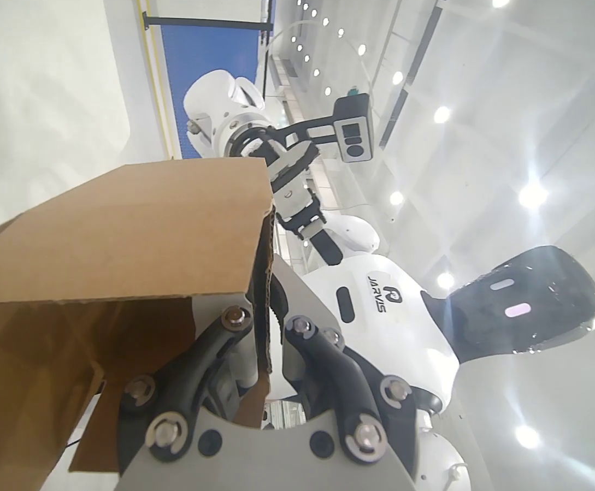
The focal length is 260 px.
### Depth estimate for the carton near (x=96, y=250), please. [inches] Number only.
2.9

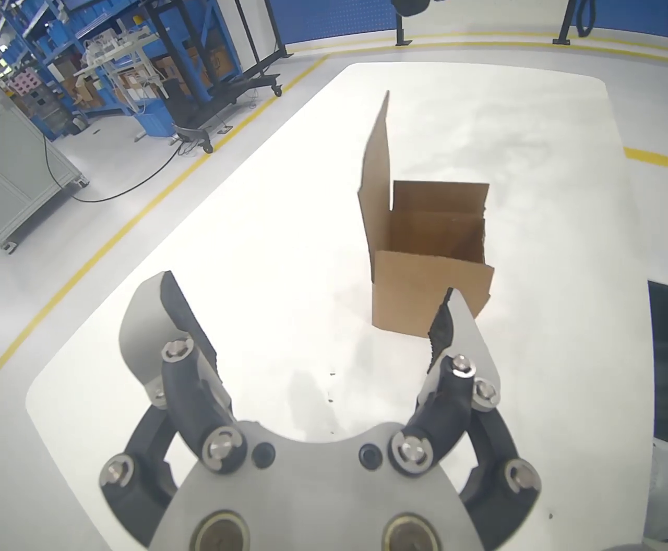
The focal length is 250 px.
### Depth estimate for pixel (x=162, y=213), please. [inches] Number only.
64.4

